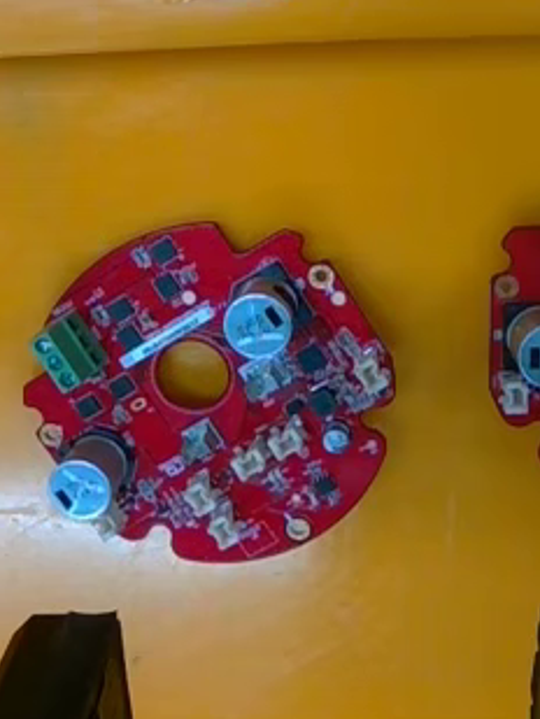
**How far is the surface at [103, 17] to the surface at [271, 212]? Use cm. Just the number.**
8.8

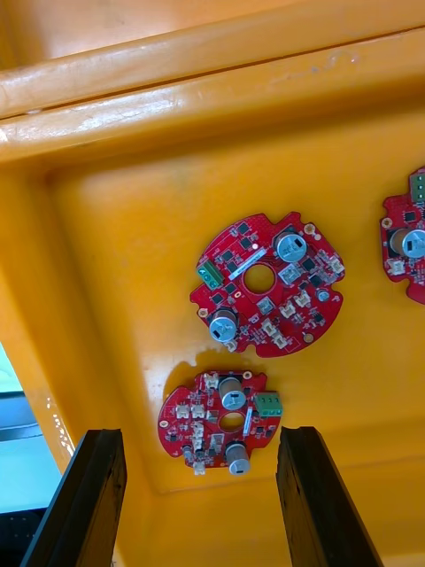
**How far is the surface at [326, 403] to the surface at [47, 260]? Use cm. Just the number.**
21.7

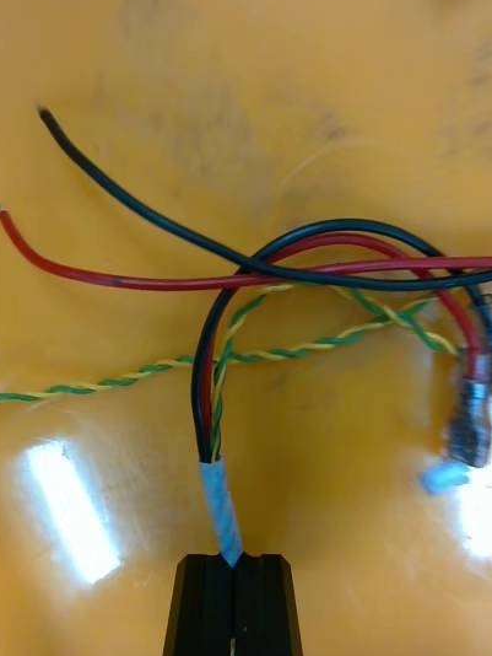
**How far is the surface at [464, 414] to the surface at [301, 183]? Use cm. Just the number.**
5.3

